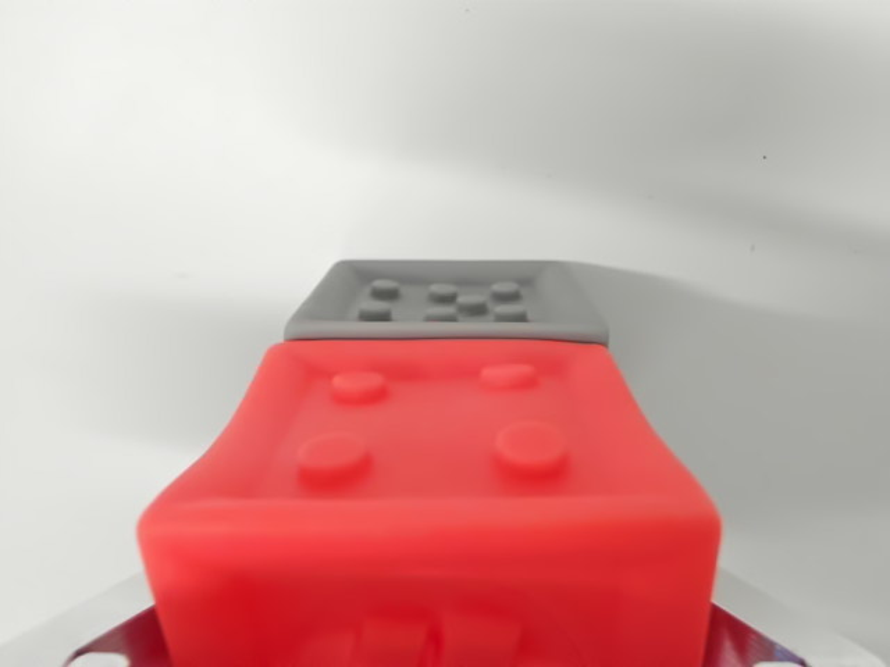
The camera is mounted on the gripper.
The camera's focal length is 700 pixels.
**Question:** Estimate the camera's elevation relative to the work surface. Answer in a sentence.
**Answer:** The camera is 16.1 cm above the work surface.

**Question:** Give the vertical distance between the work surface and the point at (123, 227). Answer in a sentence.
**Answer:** The point at (123, 227) is 0.0 cm above the work surface.

